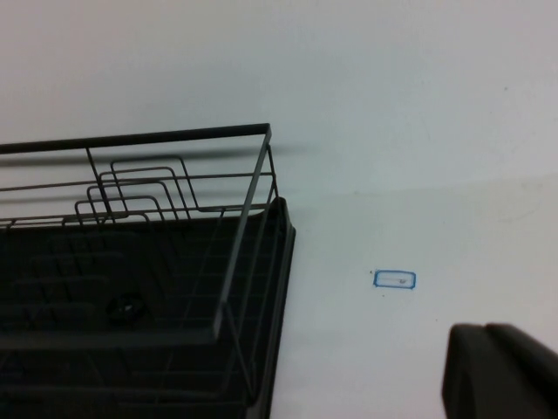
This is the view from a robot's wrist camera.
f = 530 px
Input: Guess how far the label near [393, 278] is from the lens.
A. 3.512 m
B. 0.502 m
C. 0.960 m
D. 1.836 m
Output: B.
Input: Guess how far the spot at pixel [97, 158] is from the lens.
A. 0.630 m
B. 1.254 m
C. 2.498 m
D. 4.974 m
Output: A.
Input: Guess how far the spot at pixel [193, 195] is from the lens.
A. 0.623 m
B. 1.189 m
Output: A.
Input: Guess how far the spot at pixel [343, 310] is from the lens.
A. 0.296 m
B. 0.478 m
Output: B.
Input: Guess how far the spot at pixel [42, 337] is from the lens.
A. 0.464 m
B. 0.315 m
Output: B.
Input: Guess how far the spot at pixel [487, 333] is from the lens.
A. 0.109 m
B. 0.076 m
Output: A.
